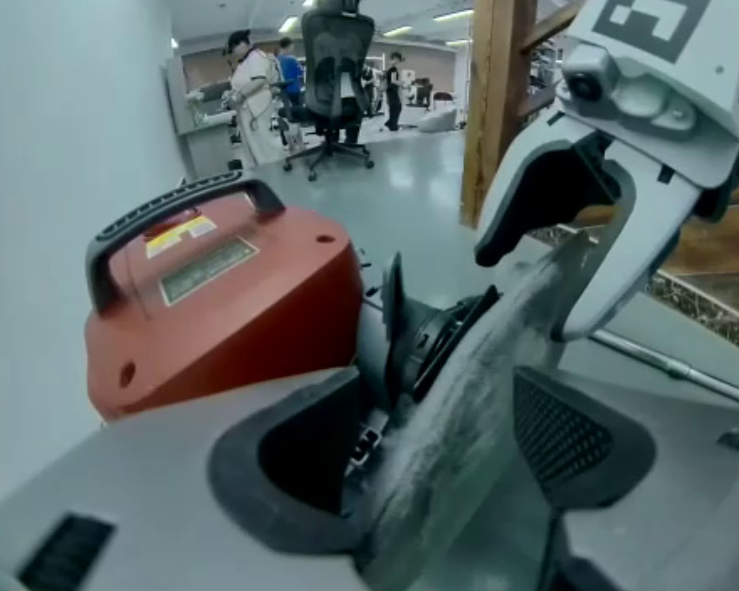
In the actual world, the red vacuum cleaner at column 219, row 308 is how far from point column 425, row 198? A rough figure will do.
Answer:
1250 mm
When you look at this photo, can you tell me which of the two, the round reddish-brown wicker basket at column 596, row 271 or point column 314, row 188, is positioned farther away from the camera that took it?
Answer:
This photo doesn't show any round reddish-brown wicker basket.
